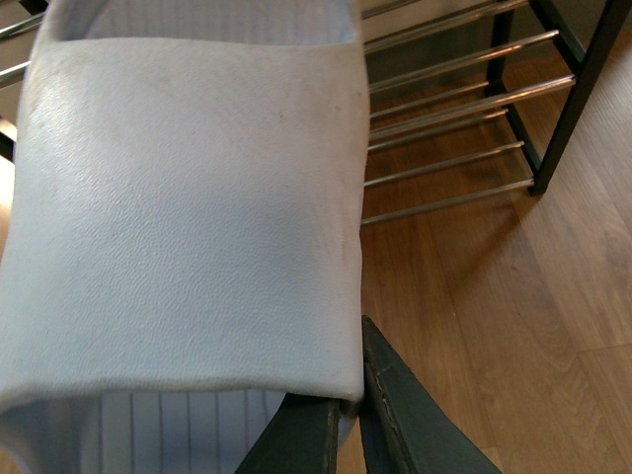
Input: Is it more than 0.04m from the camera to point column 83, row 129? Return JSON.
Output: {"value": true}
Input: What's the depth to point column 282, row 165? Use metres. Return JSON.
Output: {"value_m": 0.077}
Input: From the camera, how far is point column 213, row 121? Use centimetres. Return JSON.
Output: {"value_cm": 7.8}
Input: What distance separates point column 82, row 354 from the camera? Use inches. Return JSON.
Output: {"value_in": 2.5}
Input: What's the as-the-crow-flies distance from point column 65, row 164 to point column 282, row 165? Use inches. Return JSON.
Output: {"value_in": 1.6}
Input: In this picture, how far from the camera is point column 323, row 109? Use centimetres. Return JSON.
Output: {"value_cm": 8.6}
